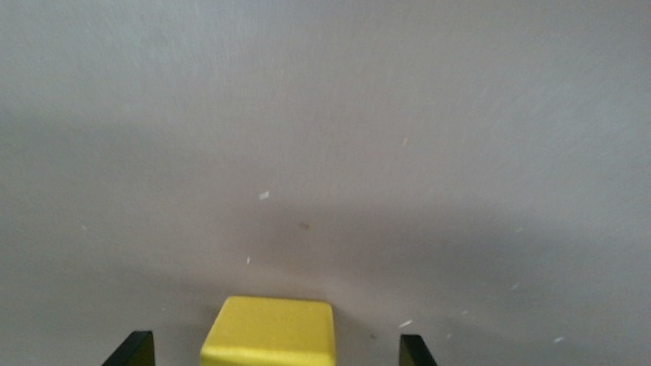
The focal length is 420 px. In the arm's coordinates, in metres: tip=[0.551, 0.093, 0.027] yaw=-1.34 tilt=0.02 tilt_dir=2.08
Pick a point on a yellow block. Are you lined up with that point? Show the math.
Yellow block: pixel (268, 358)
Where the gripper would land: (280, 344)
Error right in the image ≈ -0.002 m
Error up in the image ≈ 0.004 m
Image right, in the arm's axes = (cos(yaw), sin(yaw)) = (cos(-1.34), sin(-1.34)) = (0.229, -0.973)
Image up, in the arm's axes = (-sin(yaw), cos(yaw)) = (0.973, 0.229)
Move = error right * image right + error up * image up = -0.002 * (0.229, -0.973) + 0.004 * (0.973, 0.229) = (0.003, 0.003) m
Target = tip + move = (0.551, 0.093) + (0.003, 0.003) = (0.554, 0.096) m
Length of the move = sqrt(0.003^2 + 0.003^2) = 0.004 m
Lined up (within 0.02 m)? 0.004 < 0.02, so yes
